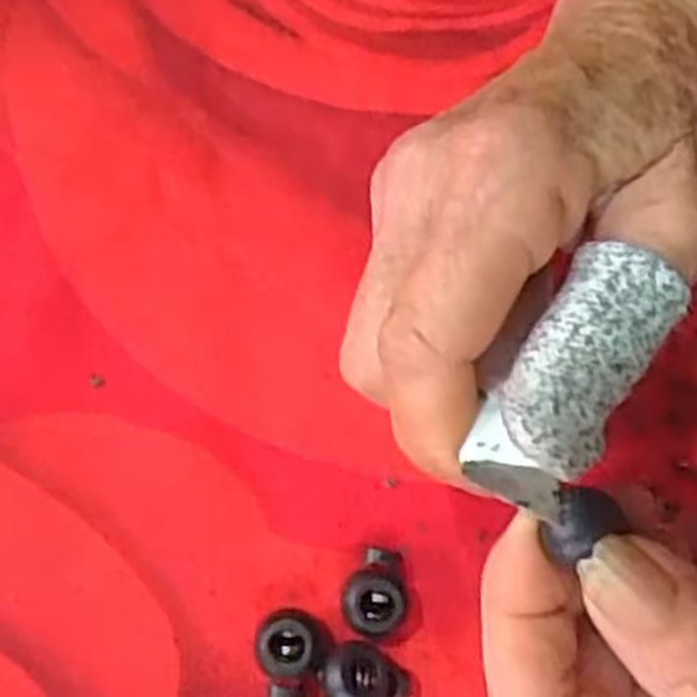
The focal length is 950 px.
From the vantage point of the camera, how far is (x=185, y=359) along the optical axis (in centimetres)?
24.5

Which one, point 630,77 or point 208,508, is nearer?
point 630,77

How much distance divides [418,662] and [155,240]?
124 mm

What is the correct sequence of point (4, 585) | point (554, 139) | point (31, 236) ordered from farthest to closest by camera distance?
point (31, 236) → point (4, 585) → point (554, 139)

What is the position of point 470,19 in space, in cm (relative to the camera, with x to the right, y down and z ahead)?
(3.6, -9.8, 27.5)

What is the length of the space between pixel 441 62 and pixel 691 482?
13.2cm

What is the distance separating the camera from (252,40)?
0.272m

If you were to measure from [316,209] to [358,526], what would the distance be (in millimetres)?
83

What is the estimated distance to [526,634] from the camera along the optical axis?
18.4cm

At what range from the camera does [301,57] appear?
10.71 inches

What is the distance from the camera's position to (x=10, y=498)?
236 mm

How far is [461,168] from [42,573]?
5.48 inches

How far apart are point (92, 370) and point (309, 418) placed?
0.057 meters

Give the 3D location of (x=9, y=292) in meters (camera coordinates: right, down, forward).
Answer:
(-0.090, -0.015, 0.249)

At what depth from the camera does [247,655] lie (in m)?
0.231

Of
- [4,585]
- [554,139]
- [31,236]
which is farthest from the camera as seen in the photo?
[31,236]

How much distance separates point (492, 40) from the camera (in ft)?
0.899

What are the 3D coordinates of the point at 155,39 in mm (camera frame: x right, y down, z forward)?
(-57, -91, 271)

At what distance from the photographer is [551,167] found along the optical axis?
178 millimetres

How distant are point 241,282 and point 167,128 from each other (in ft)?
0.170

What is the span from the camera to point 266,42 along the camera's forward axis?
0.272 m

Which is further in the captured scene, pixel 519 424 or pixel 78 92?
pixel 78 92
